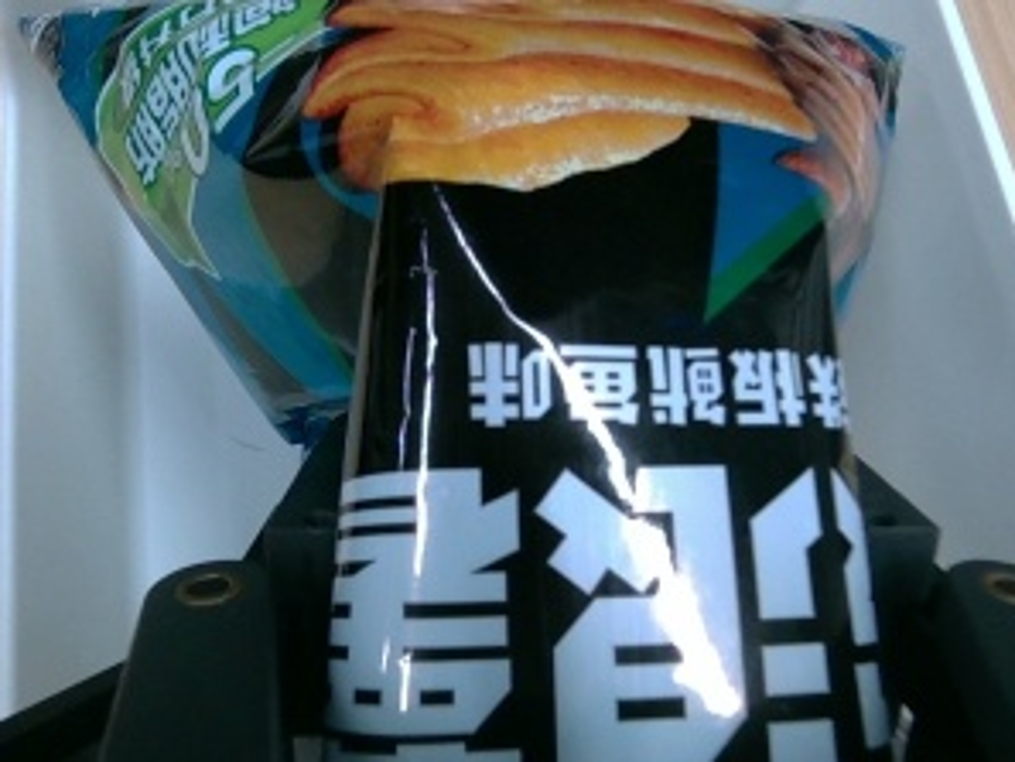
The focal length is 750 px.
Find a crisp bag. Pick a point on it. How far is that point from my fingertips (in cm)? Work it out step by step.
Where the fingertips would meet: pixel (563, 452), depth ≈ 11.2 cm
Crisp bag: pixel (603, 630), depth ≈ 6.2 cm
Ahead = object depth − fingertip depth = 6.2 − 11.2 = -5.0 cm
Right of the fingertips ≈ -0.1 cm
Down from the fingertips ≈ 1.2 cm
Straight-line distance = √(ahead² + right² + down²) = √((-5.0)² + (-0.1)² + 1.2²) = 5.1 cm
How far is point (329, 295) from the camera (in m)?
0.085
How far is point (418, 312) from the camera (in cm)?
6.6
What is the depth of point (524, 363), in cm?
6.4
